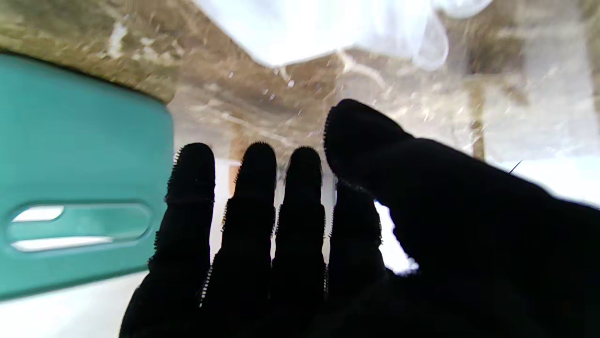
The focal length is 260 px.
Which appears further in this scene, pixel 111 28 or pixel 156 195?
pixel 156 195

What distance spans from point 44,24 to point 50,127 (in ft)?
0.204

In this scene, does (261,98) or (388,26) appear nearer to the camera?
(388,26)

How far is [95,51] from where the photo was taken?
0.159 metres

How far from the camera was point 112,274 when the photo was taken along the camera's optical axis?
174 millimetres

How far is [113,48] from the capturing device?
157 mm

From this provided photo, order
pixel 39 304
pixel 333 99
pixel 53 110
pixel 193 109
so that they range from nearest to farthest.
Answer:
pixel 53 110, pixel 333 99, pixel 193 109, pixel 39 304

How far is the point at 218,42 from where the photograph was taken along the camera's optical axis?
150 mm

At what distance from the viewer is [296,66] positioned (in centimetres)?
17.7

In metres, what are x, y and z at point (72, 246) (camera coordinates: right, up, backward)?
(-0.137, -0.049, -0.158)

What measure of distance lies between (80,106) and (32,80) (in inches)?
1.10

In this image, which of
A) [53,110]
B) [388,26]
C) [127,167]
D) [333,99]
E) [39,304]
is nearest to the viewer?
[388,26]

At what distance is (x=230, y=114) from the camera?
27.5 centimetres

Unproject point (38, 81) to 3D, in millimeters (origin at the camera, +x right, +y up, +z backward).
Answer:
(-164, 56, -163)

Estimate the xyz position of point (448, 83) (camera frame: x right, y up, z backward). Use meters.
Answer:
(0.123, 0.066, -0.198)

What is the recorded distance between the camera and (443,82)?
0.646ft

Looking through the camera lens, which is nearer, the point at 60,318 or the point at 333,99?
the point at 333,99

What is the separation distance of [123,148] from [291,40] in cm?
15.0

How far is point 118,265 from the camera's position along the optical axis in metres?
0.178

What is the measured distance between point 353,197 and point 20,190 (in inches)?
7.29

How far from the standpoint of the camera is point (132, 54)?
0.164 meters

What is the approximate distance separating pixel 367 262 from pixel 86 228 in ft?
0.583

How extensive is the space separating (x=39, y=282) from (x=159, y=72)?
151mm
